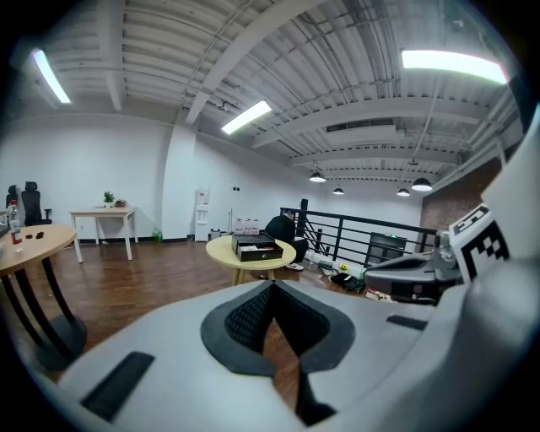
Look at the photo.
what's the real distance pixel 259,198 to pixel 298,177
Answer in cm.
About 230.1 centimetres

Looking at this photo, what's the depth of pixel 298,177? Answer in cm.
About 536.8 centimetres

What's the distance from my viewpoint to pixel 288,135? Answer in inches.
About 104.0 inches

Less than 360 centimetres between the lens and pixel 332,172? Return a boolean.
False

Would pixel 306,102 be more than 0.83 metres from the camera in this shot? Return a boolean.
True

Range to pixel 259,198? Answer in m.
About 4.106 metres

